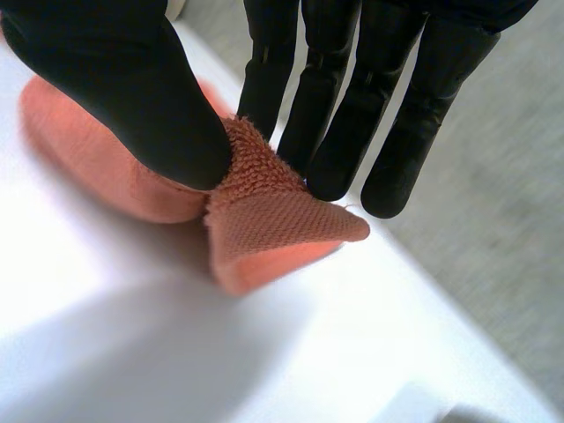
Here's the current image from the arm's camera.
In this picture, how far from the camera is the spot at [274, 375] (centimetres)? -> 21.5
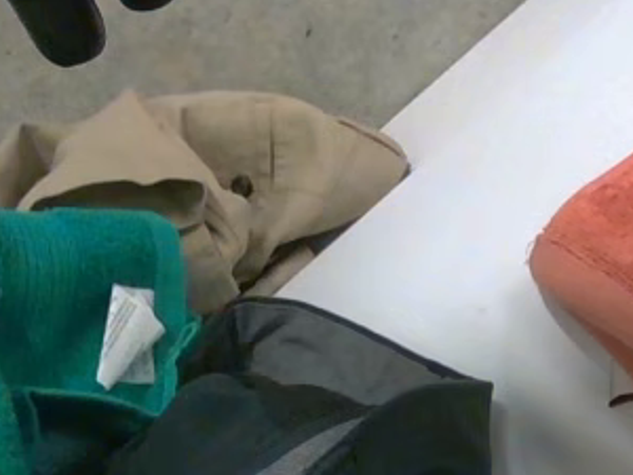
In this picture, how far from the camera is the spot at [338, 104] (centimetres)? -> 70.3
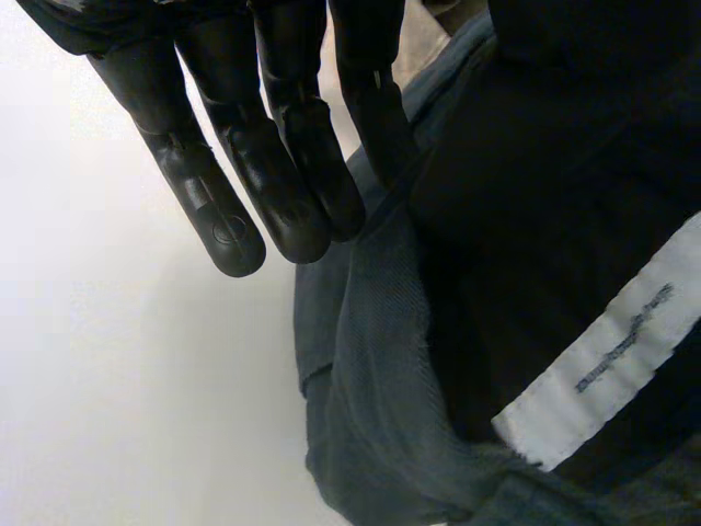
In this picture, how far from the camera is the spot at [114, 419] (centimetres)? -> 22.2
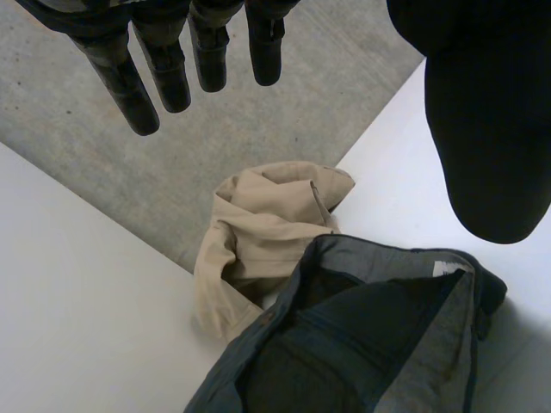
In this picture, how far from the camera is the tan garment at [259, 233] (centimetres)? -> 42.4
